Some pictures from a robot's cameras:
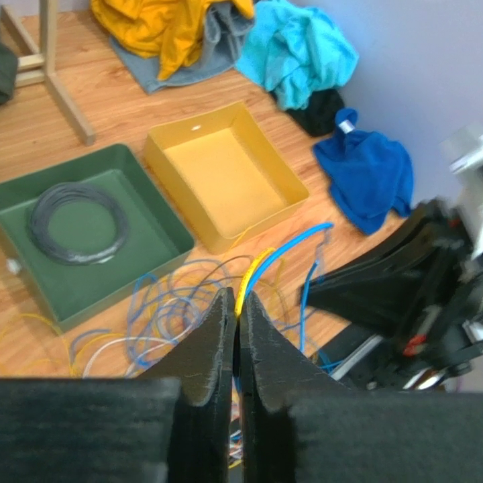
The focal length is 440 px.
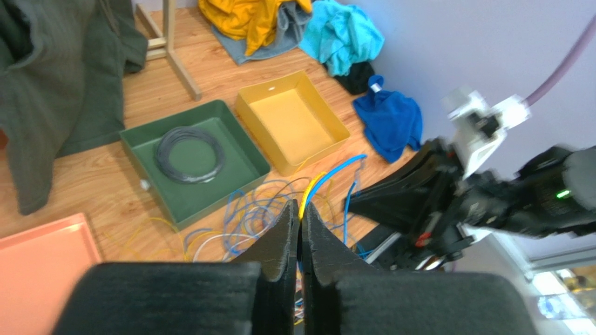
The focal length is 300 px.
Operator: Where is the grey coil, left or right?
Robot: left
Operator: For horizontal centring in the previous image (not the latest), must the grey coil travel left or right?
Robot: right
